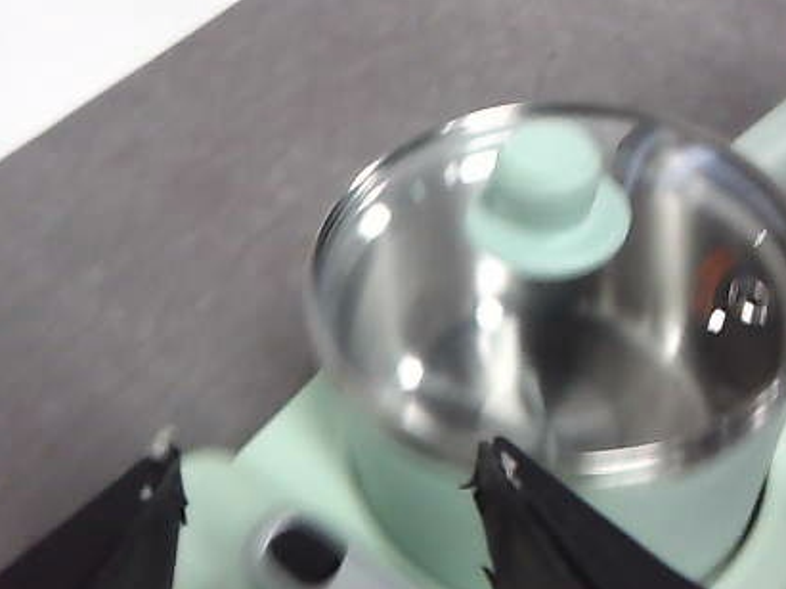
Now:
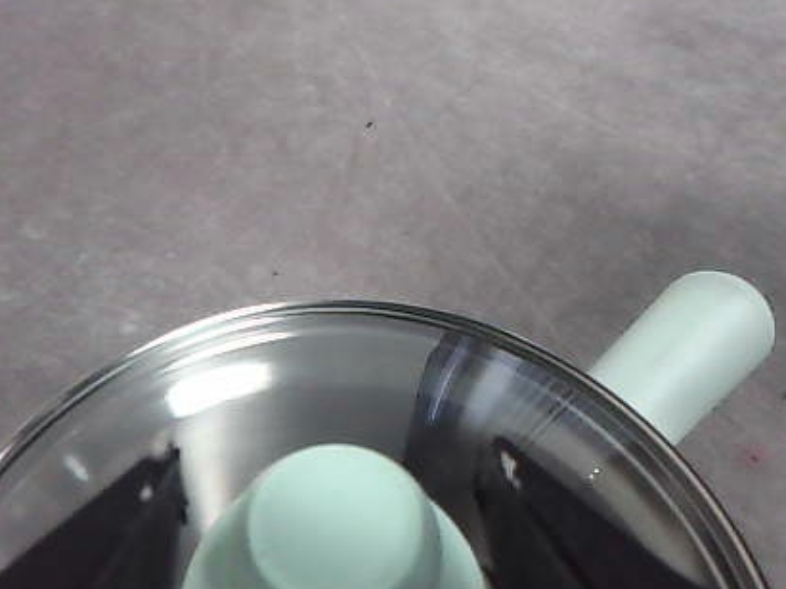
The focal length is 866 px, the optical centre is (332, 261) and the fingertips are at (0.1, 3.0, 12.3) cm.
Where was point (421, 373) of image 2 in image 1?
[611, 151]
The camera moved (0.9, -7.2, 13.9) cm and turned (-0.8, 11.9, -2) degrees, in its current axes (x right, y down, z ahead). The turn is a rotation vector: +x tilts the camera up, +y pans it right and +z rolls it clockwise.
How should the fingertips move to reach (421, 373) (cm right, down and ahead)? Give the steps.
Match in image 1: (611, 151)
Lens distortion: small
Corrected for the turn = (611, 151) rotated by (0.8, -11.9, 2) degrees = (426, 150)
Parallax in y = 150 - 373 = -223 px
Pixels from centre = 150 - 261 = -111 px
Depth = (focal length × move down - pixels from centre × move ahead) / parallax = (866 × (-7.2) - (-111) × 13.9) / (-223) = (-6235.2 - (-1542.9)) / (-223) = -4692.3 / (-223) = 21.0 cm
Right of the camera = (x - centre x) × depth / focal length = (421 - 332) × 21.0 / 866 = 2.2 cm
Down from the camera = (y - centre y) × depth / focal length = (373 - 261) × 21.0 / 866 = 2.7 cm
From the fingertips = (right, down, depth) - fingertips = (2.2, 2.7, 21.0) - (0.1, 3.0, 12.3) = (2.1, -0.3, 8.7) cm
Between the fingers? no
